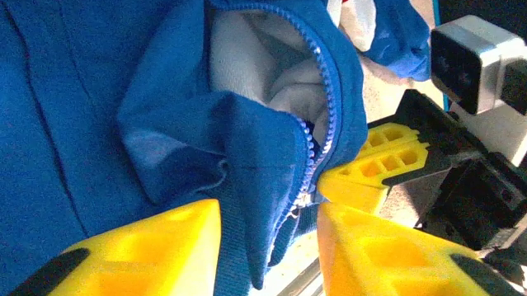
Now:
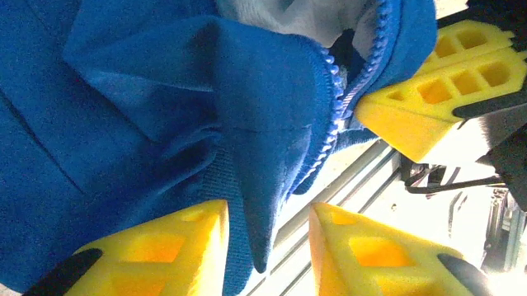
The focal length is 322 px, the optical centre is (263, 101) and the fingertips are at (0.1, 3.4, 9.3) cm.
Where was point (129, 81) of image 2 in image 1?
[155, 143]
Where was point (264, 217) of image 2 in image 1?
[260, 236]
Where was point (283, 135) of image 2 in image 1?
[275, 171]
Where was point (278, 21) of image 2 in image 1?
[268, 105]
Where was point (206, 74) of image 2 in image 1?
[218, 135]
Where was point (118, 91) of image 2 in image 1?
[142, 153]
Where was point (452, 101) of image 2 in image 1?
[381, 174]
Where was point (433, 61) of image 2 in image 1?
[368, 149]
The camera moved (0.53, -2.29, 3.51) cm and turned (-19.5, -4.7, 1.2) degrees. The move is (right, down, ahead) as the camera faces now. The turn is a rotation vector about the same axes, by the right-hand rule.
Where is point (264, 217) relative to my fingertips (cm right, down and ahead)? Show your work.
In image 1: (260, 236)
Lens distortion: small
Corrected for the turn = (260, 236) rotated by (19.5, 4.7, -1.2) degrees = (287, 119)
Shift in y = 119 - 217 = -98 px
Pixels from centre = 119 - 101 = 18 px
Depth = (focal length * move down - pixels from centre * move ahead) / shift = (322 * (-2.29) - 18 * 3.51) / (-98) = (-737.38 - 63.18) / (-98) = -800.56 / (-98) = 8.2 cm
Right of the camera = (x - centre x) * depth / focal length = (264 - 263) * 8.2 / 322 = 0.0 cm
Down from the camera = (y - centre y) * depth / focal length = (217 - 101) * 8.2 / 322 = 3.0 cm
From the fingertips = (right, down, depth) - fingertips = (0.0, 3.0, 8.2) - (0.1, 3.4, 9.3) = (-0.1, -0.4, -1.1) cm
Is that point where the fingertips would close? yes
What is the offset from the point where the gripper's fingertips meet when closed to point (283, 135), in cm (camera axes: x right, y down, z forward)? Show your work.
In image 1: (275, 171)
Lens distortion: small
Corrected for the turn = (275, 171) rotated by (19.5, 4.7, -1.2) degrees = (302, 60)
Shift in y = 60 - 135 = -75 px
Pixels from centre = 60 - 101 = -41 px
Depth = (focal length * move down - pixels from centre * move ahead) / shift = (322 * (-2.29) - (-41) * 3.51) / (-75) = (-737.38 - (-143.91)) / (-75) = -593.47 / (-75) = 7.9 cm
Right of the camera = (x - centre x) * depth / focal length = (283 - 263) * 7.9 / 322 = 0.5 cm
Down from the camera = (y - centre y) * depth / focal length = (135 - 101) * 7.9 / 322 = 0.8 cm
From the fingertips = (right, down, depth) - fingertips = (0.5, 0.8, 7.9) - (0.1, 3.4, 9.3) = (0.4, -2.6, -1.4) cm
Is that point where the fingertips would close? no
